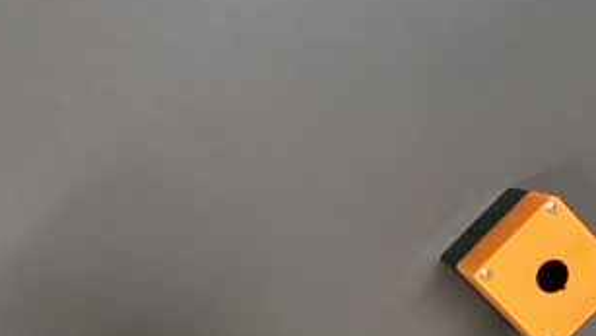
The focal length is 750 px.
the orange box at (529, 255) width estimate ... 0.094 m
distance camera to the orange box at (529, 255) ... 0.469 m
